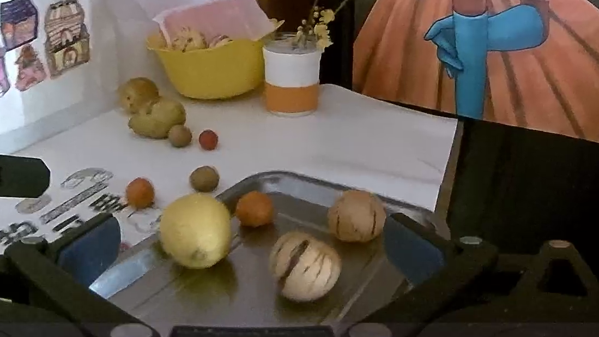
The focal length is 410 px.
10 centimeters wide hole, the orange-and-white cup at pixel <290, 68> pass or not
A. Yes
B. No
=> A. Yes
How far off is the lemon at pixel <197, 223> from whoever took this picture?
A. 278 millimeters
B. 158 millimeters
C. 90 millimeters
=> A. 278 millimeters
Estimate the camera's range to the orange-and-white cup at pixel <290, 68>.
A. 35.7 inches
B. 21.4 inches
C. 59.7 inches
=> B. 21.4 inches
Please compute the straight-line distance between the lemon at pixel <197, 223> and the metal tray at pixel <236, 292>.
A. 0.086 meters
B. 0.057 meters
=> B. 0.057 meters
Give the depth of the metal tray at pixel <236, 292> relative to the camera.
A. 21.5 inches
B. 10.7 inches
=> B. 10.7 inches
